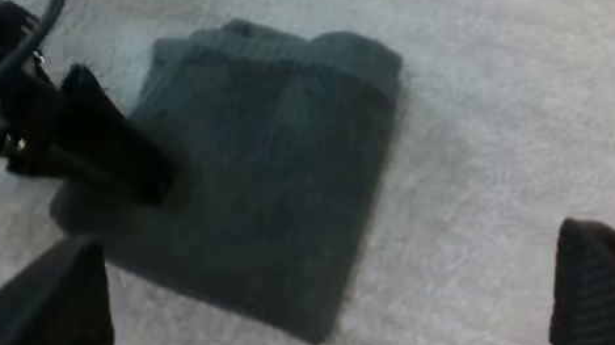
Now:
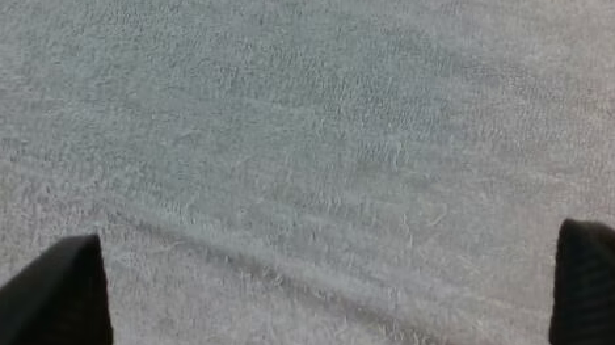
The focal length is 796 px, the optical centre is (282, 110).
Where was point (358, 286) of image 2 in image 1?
[378, 329]
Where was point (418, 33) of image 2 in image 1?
[439, 75]
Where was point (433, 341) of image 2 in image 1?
out of view
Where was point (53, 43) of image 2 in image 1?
hidden
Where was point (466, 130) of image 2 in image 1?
[486, 172]
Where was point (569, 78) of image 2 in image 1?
[590, 121]
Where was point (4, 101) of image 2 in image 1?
hidden
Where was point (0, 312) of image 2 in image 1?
on the gripper
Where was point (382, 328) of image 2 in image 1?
out of view
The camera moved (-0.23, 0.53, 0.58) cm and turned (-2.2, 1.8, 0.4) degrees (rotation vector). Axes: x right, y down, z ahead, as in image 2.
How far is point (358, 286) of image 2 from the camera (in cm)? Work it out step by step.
Same point in image 1: (378, 329)
Lens distortion: small
With the camera's turn undone = (378, 329) rotated by (2.2, -1.8, -0.4) degrees = (353, 295)
Disparity in y = 295 - 286 = 9 px, too small to triangulate
Estimated depth ≈ 37.2 cm
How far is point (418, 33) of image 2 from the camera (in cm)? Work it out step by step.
Same point in image 1: (439, 75)
Lens distortion: small
With the camera's turn undone = (439, 75) rotated by (2.2, -1.8, -0.4) degrees = (413, 44)
Disparity in y = 44 - 33 = 11 px
Pixels from centre = 44 - 110 = -66 px
Depth = (focal length · move down - pixels from centre · move ahead) / disparity = (796 · 0.53 - (-66) · 0.58) / 11 = (421.88 - (-38.28)) / 11 = 460.16 / 11 = 41.8 cm
